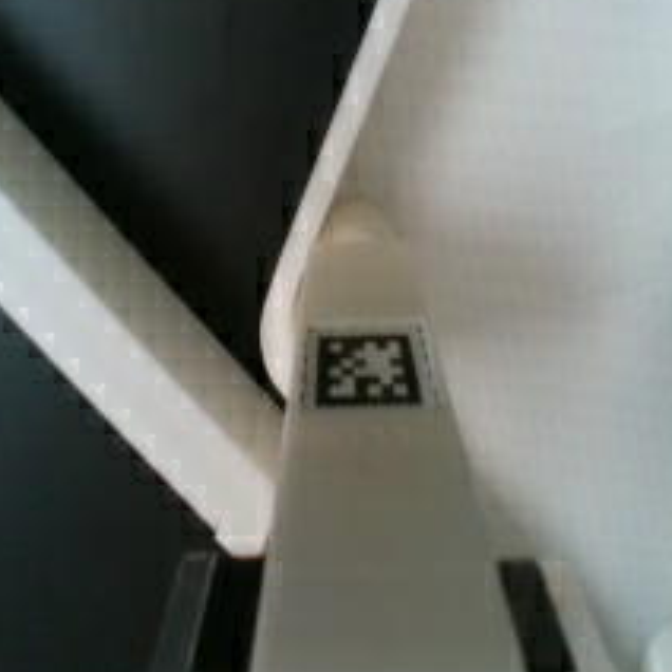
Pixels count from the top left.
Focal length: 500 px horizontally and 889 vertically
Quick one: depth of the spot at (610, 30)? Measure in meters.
0.160

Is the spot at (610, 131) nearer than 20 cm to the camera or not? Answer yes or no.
Yes

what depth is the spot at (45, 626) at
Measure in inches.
8.7

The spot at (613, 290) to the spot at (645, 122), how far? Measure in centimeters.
3.3

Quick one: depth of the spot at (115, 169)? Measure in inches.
7.0

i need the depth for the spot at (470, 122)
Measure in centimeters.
16.8

